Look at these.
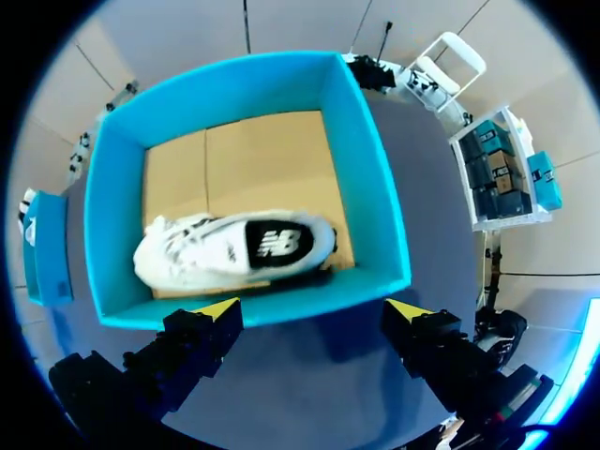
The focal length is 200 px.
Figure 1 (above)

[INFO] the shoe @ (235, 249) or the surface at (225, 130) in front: shoe @ (235, 249)
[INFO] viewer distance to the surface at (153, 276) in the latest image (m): 0.193
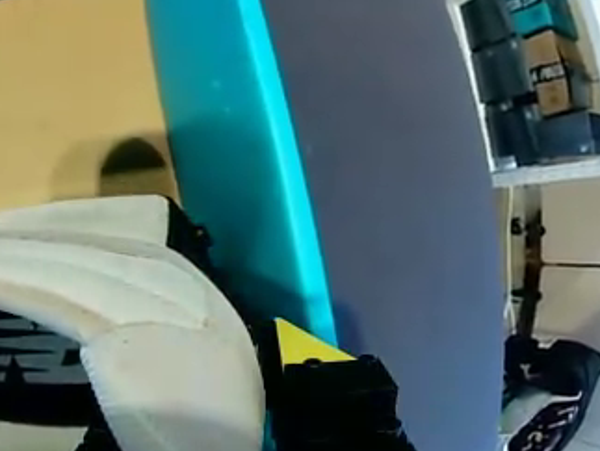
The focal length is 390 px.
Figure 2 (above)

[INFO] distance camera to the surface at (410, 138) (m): 0.327
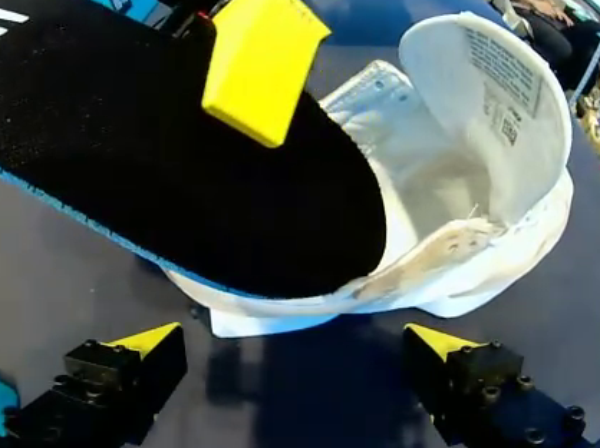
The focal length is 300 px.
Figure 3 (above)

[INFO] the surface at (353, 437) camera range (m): 0.158
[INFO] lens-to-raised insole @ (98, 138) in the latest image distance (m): 0.045
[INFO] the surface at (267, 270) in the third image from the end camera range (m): 0.202
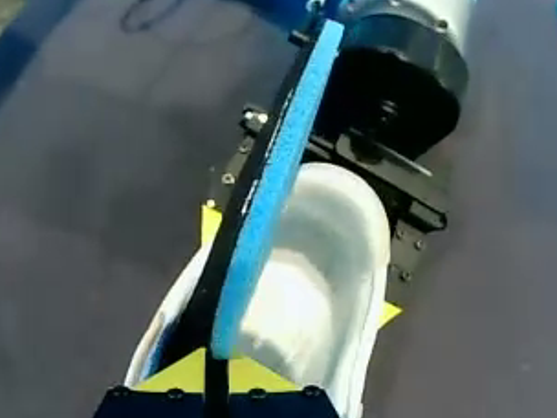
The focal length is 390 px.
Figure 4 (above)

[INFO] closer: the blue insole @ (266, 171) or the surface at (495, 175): blue insole @ (266, 171)
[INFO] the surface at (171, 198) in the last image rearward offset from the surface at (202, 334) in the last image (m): 0.142
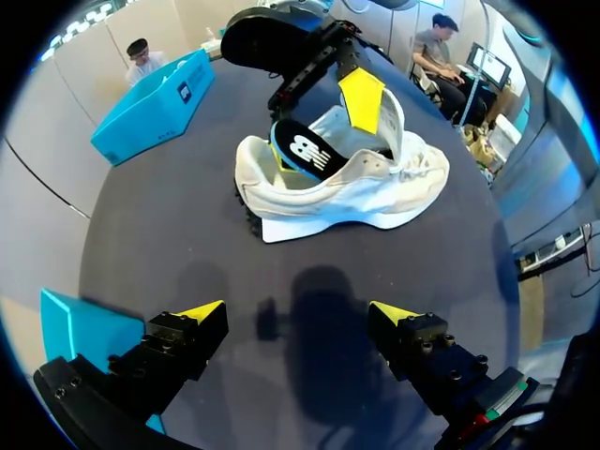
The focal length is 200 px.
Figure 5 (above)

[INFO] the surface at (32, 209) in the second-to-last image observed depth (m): 0.241
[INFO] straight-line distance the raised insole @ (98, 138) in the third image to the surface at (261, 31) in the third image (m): 0.042
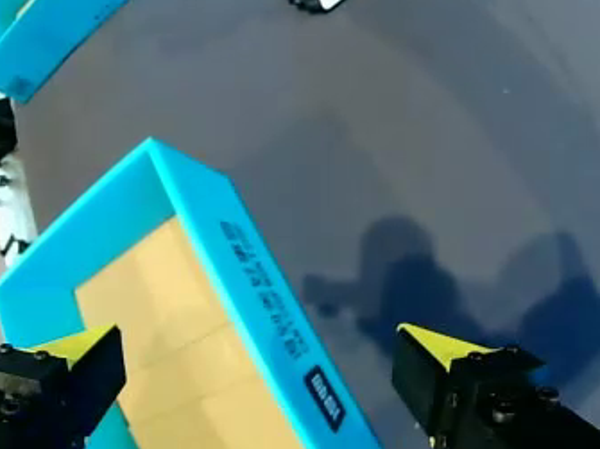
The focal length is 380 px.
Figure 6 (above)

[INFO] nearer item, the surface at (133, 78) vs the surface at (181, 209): surface at (181, 209)
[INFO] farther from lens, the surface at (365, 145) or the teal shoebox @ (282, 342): surface at (365, 145)
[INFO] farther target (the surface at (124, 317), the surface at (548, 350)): surface at (124, 317)
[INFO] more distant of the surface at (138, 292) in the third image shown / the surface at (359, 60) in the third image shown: surface at (359, 60) in the third image shown
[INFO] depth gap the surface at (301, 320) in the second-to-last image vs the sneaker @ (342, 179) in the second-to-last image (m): 0.046
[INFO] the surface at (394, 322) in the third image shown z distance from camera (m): 0.188
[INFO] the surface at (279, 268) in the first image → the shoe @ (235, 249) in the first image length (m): 0.051
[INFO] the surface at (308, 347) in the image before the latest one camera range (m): 0.197
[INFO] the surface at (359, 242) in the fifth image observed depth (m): 0.241
